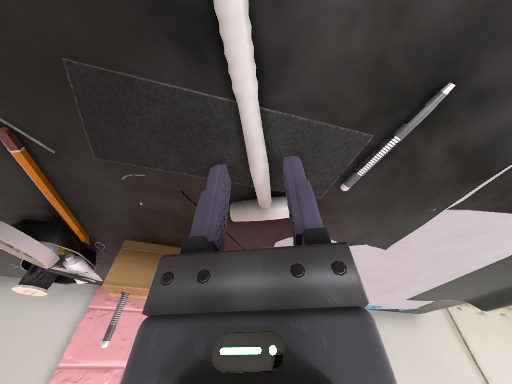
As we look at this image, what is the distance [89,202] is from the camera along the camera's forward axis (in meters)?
0.192

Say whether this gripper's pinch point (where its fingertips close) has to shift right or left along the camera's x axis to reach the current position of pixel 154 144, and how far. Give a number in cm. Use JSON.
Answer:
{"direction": "left", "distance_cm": 7.4}

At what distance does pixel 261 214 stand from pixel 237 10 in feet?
0.440

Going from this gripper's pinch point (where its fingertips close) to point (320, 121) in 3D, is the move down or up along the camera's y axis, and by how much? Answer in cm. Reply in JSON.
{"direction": "up", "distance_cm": 3.3}

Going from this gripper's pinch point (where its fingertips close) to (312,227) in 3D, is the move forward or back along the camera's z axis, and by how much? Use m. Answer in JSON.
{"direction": "back", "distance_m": 0.045}

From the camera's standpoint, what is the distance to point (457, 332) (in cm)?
57.9

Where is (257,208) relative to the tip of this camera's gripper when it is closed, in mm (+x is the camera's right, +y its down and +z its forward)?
(2, 29, 45)

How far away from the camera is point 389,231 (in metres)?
0.233

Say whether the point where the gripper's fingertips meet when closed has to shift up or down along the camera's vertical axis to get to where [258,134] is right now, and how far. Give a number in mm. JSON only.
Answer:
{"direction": "up", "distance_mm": 21}

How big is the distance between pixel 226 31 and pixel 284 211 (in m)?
0.129

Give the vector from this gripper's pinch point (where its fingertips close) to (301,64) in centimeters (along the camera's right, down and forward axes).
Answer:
(2.5, -5.5, -2.3)

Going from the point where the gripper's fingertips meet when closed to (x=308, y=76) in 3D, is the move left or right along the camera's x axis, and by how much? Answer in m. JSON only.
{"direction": "right", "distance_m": 0.030}

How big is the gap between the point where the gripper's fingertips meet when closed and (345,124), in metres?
0.069

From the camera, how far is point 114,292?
227mm

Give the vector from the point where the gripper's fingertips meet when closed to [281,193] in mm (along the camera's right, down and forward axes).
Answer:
(24, 16, 54)

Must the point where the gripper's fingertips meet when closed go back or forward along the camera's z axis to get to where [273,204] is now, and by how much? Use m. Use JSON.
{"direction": "forward", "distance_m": 0.044}

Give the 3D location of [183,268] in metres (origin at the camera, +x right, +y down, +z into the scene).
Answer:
(-0.026, 0.027, 0.069)

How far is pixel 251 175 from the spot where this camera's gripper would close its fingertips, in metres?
0.021

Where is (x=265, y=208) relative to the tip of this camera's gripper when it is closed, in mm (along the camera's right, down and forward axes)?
(9, 29, 44)
